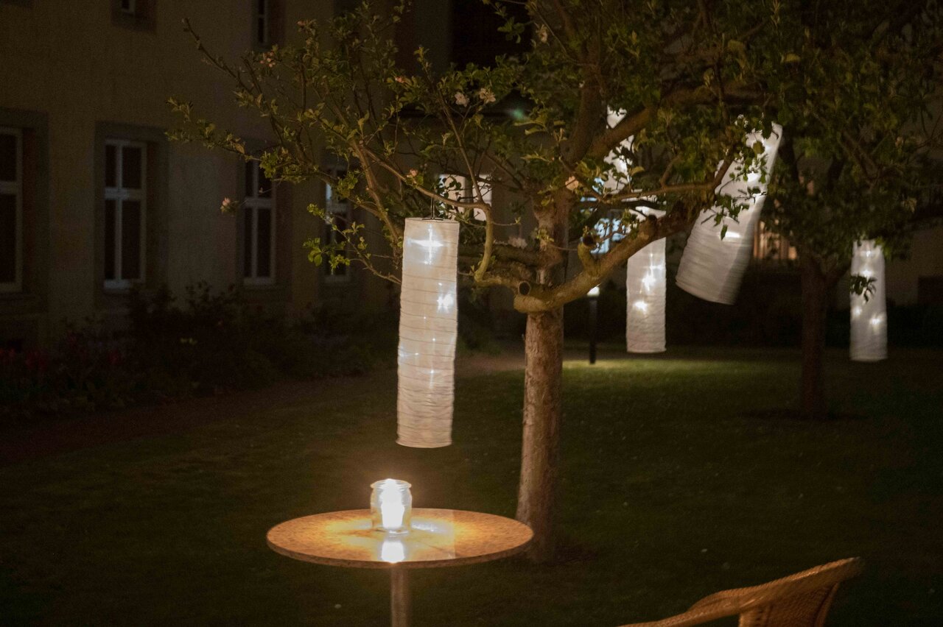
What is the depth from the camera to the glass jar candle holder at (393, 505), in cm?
548.0
